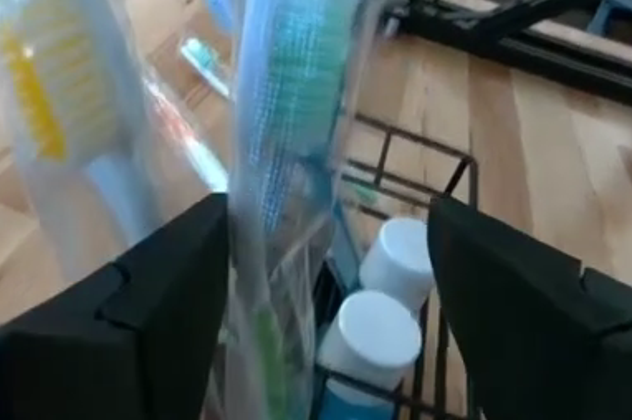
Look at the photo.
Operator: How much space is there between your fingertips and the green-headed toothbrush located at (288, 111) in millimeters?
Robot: 27 millimetres
